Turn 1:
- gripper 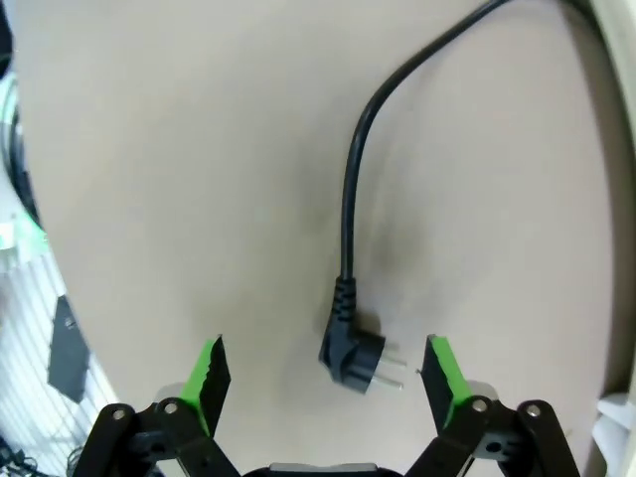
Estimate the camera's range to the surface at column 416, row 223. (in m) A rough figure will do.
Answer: 0.20 m
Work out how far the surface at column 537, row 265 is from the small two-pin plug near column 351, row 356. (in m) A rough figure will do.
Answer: 0.14 m
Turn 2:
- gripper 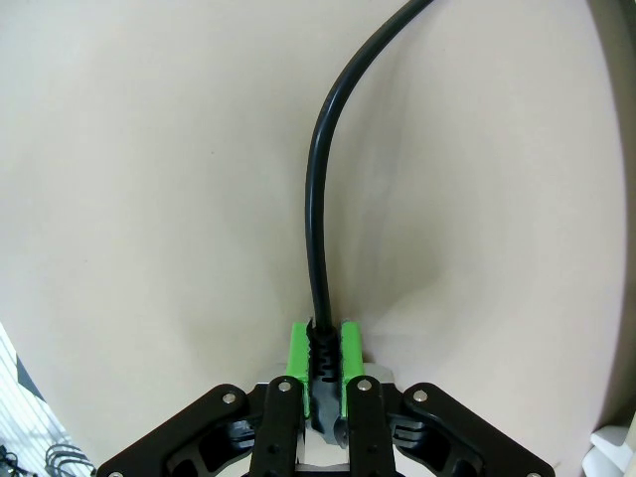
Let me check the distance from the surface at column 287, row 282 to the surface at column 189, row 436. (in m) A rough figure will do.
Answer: 0.09 m
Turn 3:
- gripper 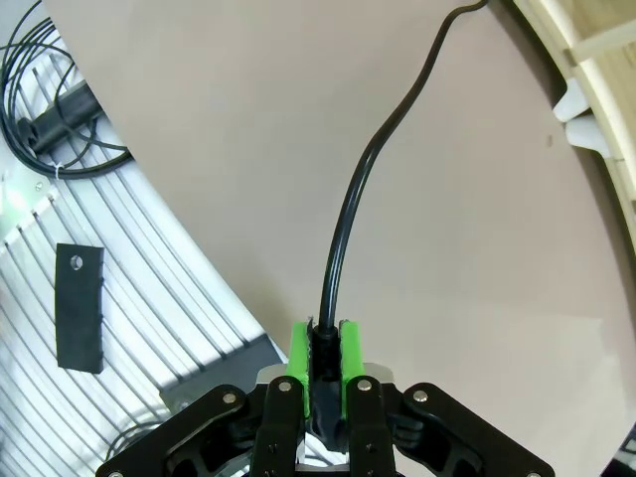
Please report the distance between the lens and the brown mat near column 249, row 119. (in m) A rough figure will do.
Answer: 0.26 m
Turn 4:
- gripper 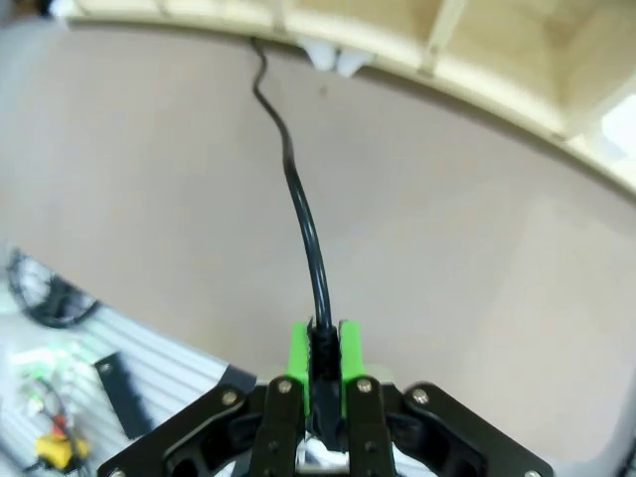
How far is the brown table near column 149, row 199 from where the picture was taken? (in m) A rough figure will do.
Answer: 0.42 m
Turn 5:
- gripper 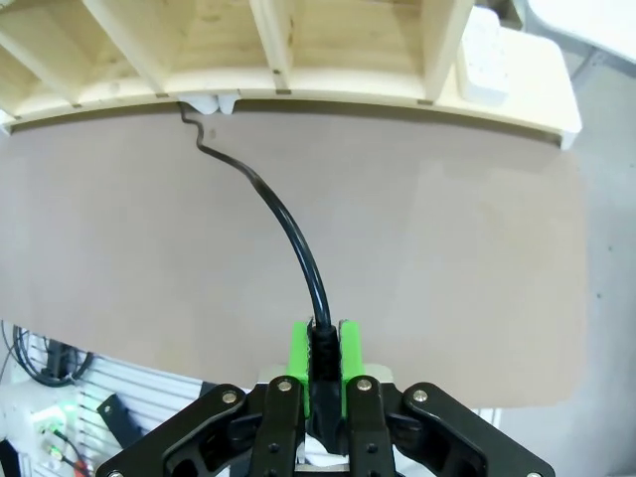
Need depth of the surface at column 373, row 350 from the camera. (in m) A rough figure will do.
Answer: 0.44 m
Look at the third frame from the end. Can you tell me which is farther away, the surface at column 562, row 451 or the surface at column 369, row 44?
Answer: the surface at column 562, row 451
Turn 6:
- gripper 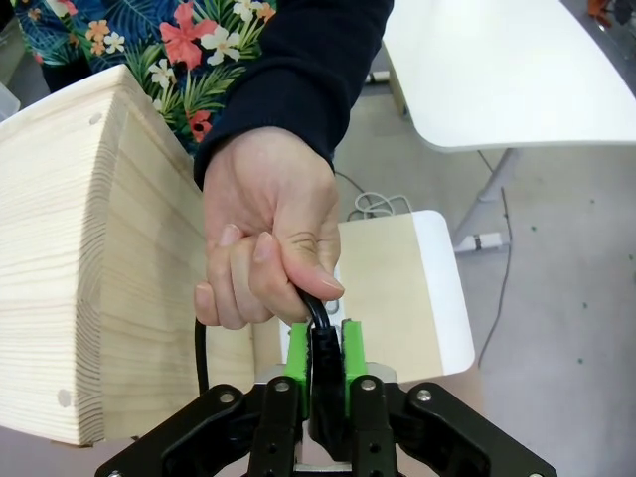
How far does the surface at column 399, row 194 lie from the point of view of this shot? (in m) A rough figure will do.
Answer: 1.49 m
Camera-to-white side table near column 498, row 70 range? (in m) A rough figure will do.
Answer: 0.59 m
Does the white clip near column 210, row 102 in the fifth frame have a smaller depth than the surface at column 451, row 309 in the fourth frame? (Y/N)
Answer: N
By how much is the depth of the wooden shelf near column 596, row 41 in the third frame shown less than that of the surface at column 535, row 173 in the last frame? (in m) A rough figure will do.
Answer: 1.23 m
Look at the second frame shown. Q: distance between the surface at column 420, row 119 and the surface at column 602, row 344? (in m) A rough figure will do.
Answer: 0.18 m
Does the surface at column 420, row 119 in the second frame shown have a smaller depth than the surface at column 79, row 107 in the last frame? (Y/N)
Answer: Y
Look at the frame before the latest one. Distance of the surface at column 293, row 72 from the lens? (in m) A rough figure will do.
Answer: 0.45 m
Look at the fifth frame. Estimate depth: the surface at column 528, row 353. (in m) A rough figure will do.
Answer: 0.42 m
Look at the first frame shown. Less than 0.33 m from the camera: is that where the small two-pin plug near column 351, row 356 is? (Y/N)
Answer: Y
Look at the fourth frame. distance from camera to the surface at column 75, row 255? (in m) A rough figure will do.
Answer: 0.41 m
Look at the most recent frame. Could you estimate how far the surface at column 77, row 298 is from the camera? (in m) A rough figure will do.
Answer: 0.13 m
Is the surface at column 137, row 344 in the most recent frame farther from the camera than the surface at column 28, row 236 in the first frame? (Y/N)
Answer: N
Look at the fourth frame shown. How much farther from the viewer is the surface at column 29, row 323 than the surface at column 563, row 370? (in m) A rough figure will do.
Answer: 0.13 m
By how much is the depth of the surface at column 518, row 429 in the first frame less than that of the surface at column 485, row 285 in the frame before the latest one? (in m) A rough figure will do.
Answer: 0.36 m
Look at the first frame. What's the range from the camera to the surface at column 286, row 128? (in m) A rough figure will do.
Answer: 0.19 m
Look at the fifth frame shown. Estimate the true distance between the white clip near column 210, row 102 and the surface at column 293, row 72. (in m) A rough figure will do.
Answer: 0.15 m
